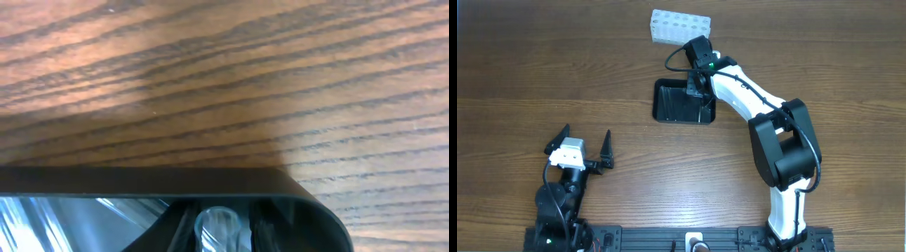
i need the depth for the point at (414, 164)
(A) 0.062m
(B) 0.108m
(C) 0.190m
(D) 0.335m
B
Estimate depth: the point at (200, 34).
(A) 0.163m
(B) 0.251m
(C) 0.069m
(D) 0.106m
D
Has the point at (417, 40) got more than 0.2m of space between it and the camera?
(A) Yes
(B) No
B
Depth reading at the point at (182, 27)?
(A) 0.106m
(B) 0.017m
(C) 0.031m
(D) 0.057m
A
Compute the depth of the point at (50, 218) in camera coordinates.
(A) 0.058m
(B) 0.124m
B
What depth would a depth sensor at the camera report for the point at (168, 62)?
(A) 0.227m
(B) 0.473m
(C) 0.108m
C
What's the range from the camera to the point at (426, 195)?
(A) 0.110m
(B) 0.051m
A
